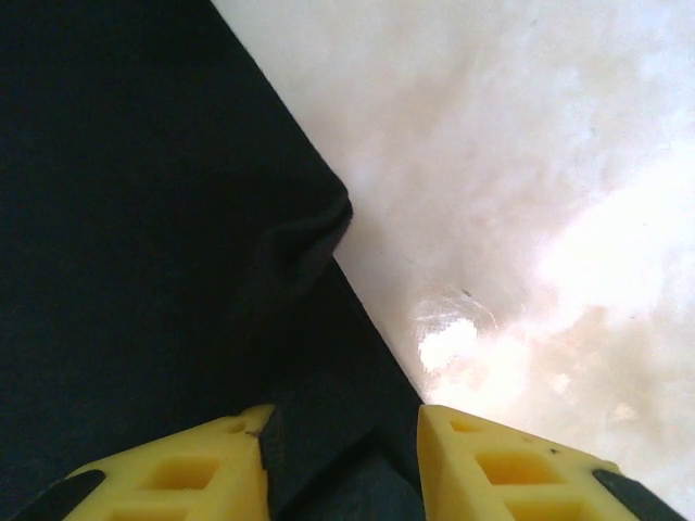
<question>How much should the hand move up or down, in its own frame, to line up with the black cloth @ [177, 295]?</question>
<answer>Looks like 0.022 metres up.</answer>
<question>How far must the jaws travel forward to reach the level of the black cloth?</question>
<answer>It's 0.020 metres.</answer>
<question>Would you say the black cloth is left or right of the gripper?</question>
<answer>That's left.</answer>
